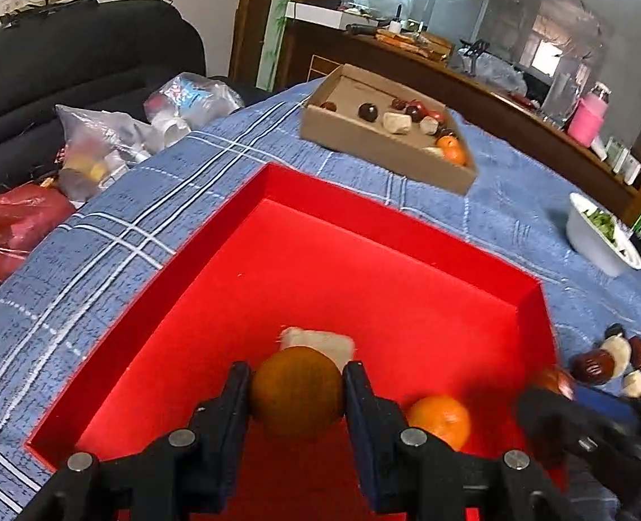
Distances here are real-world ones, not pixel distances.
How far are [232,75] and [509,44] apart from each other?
3166 mm

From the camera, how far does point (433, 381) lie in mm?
186

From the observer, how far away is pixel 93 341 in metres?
0.142

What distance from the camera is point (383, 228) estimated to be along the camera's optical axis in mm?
254

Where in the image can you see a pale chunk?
(319, 344)

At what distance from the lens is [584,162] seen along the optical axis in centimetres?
70.2

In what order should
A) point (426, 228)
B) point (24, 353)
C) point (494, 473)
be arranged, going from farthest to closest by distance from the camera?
point (426, 228) → point (24, 353) → point (494, 473)

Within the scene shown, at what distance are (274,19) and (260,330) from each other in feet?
4.584

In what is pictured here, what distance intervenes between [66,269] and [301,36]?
1127 millimetres

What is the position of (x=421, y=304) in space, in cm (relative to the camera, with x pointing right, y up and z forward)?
(7.0, -3.0, 22.9)

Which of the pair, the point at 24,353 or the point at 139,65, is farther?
the point at 139,65

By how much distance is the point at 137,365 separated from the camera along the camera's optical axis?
147 millimetres

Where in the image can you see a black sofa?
(18, 71)

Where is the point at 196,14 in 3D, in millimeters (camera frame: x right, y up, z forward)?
(-486, 1026, 1095)

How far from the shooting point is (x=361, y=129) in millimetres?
343

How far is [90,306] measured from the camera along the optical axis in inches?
5.94

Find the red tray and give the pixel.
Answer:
[356, 223]

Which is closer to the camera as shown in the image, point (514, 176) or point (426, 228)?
point (426, 228)

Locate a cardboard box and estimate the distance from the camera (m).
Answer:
[390, 147], 0.350 m

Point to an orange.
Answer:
(440,421)

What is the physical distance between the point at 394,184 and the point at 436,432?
263 millimetres

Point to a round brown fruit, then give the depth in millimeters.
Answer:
(298, 392), 103 millimeters

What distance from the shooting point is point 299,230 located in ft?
0.821
